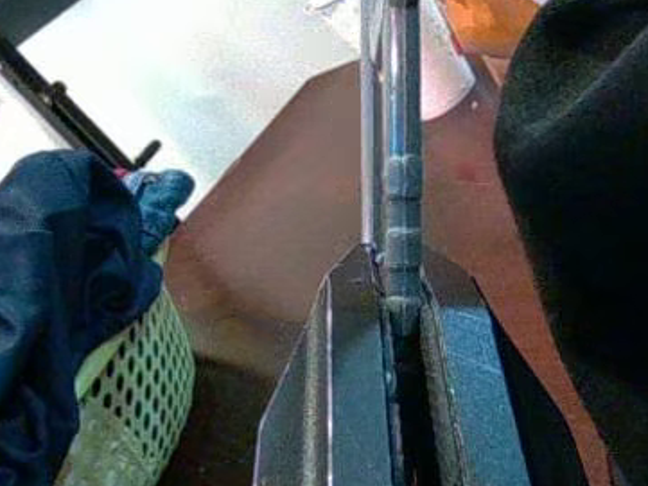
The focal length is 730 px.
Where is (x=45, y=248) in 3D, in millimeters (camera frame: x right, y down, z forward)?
(-125, 2, 329)

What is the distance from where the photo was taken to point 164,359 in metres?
0.46

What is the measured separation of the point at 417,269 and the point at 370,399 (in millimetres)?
19

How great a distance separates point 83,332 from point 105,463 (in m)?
0.08

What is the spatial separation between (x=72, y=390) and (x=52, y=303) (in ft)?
0.13

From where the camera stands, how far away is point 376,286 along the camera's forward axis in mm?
90

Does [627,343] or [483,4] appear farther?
[483,4]

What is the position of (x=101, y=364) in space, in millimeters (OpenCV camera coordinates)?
(-117, 63, 390)

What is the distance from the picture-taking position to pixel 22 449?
0.32 metres

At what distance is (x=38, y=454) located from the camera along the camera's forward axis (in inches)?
12.67

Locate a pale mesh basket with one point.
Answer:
(144, 411)

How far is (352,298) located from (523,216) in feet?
0.11

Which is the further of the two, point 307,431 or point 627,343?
point 627,343

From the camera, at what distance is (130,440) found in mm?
422

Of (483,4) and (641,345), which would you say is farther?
(483,4)

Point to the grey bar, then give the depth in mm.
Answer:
[394, 104], 83 mm

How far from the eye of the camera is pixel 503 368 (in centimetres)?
7.7

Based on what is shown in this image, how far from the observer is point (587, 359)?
114 millimetres

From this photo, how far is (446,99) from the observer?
57.2 centimetres
